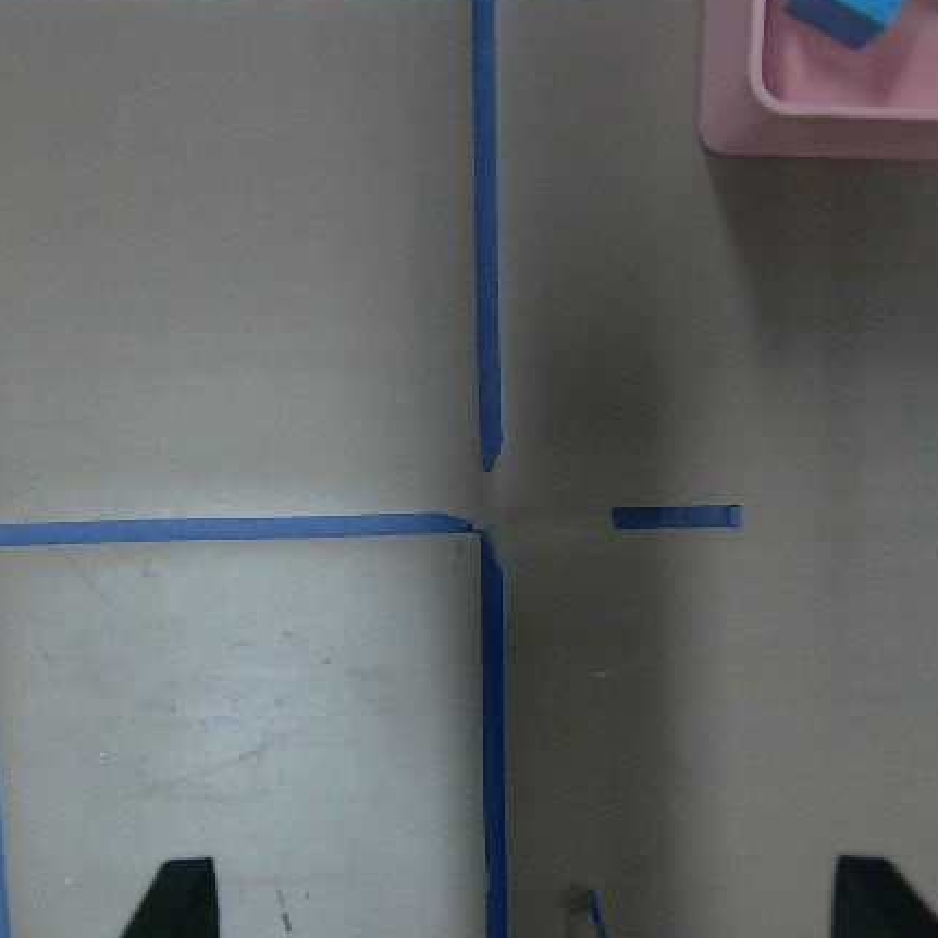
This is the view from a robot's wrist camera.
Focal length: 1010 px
left or right the blue block at pixel (x=862, y=18):
right
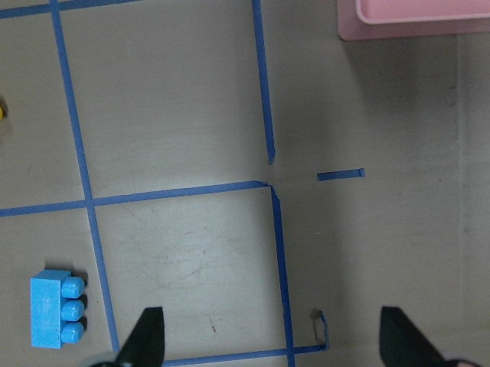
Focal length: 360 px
left or right the blue block at pixel (x=57, y=310):
left
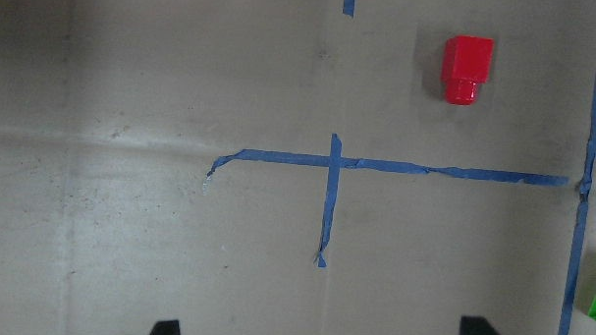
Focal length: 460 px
left or right the red block at pixel (x=468, y=53):
right
